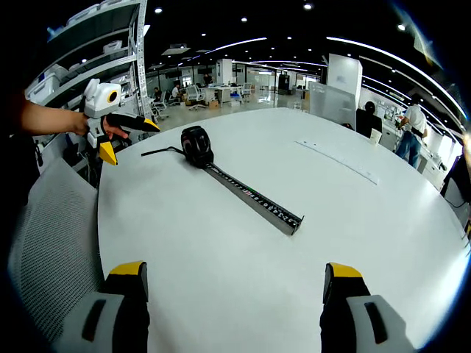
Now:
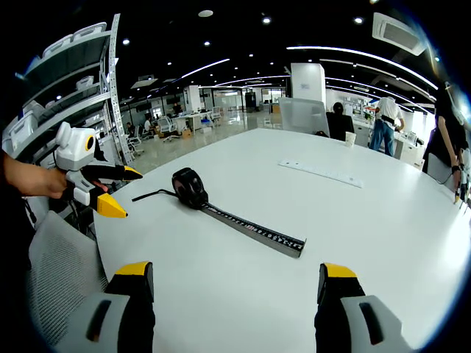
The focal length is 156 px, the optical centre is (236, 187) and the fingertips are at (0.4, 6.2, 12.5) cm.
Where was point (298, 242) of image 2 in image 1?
[294, 218]
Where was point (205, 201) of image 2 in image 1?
[210, 161]
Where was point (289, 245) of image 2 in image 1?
[284, 219]
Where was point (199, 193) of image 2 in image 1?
[204, 151]
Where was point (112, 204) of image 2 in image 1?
[107, 151]
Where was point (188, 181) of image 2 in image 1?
[195, 137]
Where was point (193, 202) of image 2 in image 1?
[196, 159]
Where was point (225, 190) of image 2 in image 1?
[236, 156]
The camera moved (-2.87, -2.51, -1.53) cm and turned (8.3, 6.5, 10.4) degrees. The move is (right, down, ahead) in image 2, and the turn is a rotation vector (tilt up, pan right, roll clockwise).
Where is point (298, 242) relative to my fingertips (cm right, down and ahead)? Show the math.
Same point in image 1: (294, 218)
Lens distortion: too large to triangulate
Depth by eye ≈ 22.4 cm
Right of the camera ≈ 9.8 cm
Down from the camera ≈ 8.7 cm
From the fingertips = (right, down, depth) − fingertips = (9.8, 8.7, 22.4) − (0.4, 6.2, 12.5) = (9.4, 2.5, 9.9) cm
Is that point where the fingertips would close? no
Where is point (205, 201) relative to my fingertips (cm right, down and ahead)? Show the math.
Same point in image 1: (210, 161)
Lens distortion: small
Without the rotation = (210, 161) rotated by (-8.3, -6.5, -10.4) degrees = (190, 190)
Disparity in x = 190 − 205 = -15 px
Pixels from centre = 190 − 236 = -46 px
Depth = (focal length × move right − pixels from centre × move ahead) / disparity = (156 × (-2.87) − (-46) × (-1.53)) / (-15) = (-447.72 − 70.38) / (-15) = -518.1 / (-15) = 34.5 cm
Right of the camera ≈ -7.0 cm
Down from the camera ≈ 3.2 cm
From the fingertips = (right, down, depth) − fingertips = (-7.0, 3.2, 34.5) − (0.4, 6.2, 12.5) = (-7.4, -3.0, 22.0) cm
Is that point where the fingertips would close? no
